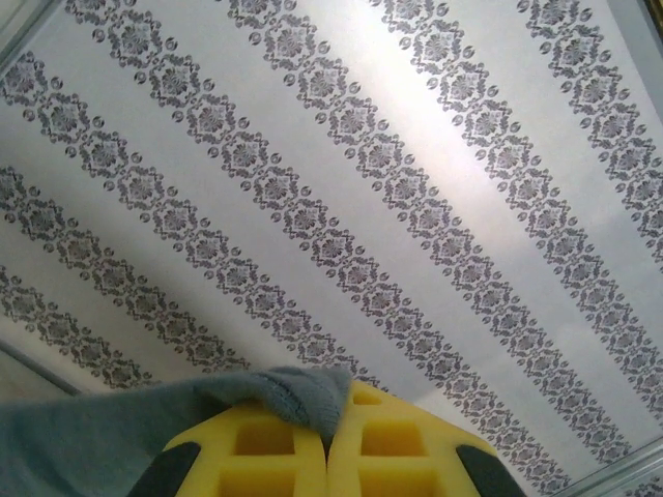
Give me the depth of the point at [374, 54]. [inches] 19 inches from the camera.
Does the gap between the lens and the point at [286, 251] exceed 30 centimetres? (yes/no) Yes.
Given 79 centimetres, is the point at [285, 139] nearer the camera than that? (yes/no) Yes.
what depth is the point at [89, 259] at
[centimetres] 58 centimetres from the camera.
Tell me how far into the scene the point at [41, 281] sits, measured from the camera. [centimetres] Somewhere near 58 centimetres.
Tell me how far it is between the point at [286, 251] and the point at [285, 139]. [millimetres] Close to 159 millimetres.
